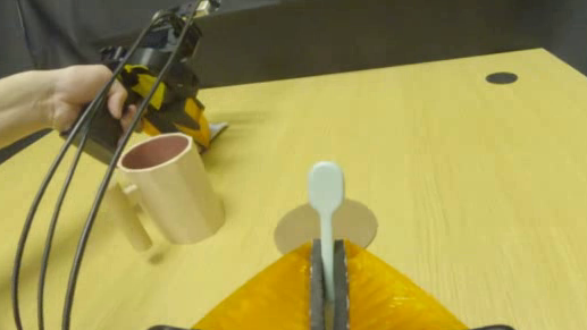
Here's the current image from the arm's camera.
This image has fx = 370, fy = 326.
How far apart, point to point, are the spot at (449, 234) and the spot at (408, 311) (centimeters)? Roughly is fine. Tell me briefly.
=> I'd say 19 cm.
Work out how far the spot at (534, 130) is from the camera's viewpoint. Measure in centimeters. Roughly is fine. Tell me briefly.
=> I'd say 35 cm.
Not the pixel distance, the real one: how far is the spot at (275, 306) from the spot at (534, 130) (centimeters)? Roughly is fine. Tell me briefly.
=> They're about 38 cm apart.
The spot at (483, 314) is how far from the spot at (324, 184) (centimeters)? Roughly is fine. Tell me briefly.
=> Around 16 cm.
